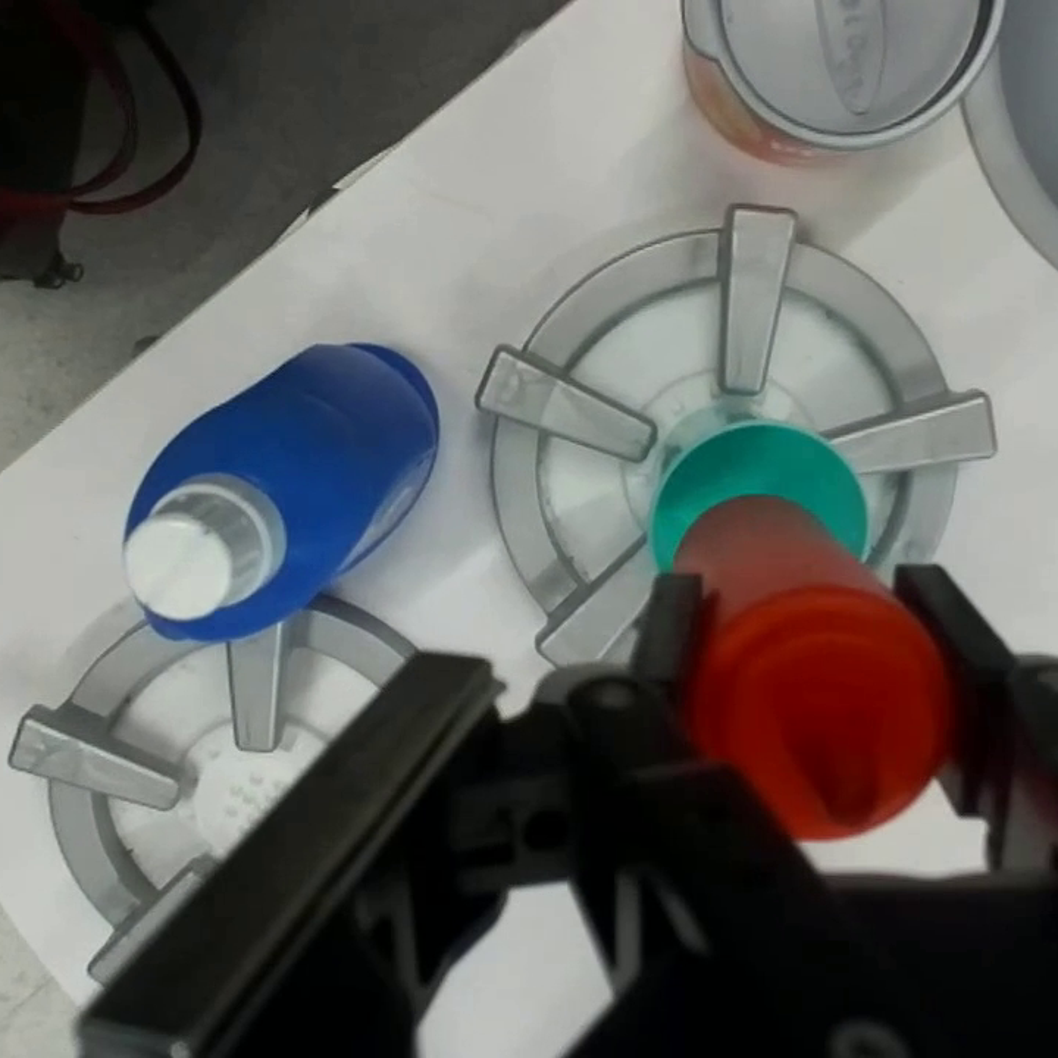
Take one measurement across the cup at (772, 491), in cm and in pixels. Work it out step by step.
Real size ≈ 4.5 cm
Opposite edges: (652, 501), (862, 485)
Size in the image = √((862 - 652)² + (501 - 485)²) = 211 px
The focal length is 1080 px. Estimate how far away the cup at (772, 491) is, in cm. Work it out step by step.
Depth = focal length × real size / size in the image = 1080 × 4.5 / 211 = 23.0 cm
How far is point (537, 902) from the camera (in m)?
0.342
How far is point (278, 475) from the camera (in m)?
0.213
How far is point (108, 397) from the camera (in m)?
0.307
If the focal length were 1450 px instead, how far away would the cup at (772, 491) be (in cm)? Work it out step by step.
Depth = focal length × real size / size in the image = 1450 × 4.5 / 211 = 30.9 cm
